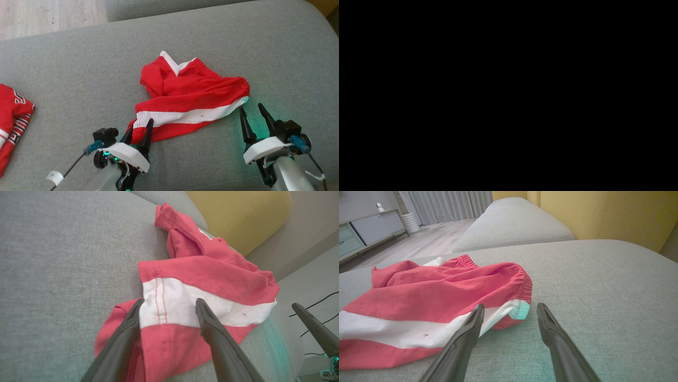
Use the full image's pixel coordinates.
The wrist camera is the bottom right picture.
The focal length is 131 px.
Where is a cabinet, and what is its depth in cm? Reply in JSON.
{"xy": [373, 228], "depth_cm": 179.2}
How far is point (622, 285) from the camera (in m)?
0.192
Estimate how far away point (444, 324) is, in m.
0.150
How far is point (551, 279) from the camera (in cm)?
21.4
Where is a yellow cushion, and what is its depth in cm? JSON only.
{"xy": [603, 212], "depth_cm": 42.5}
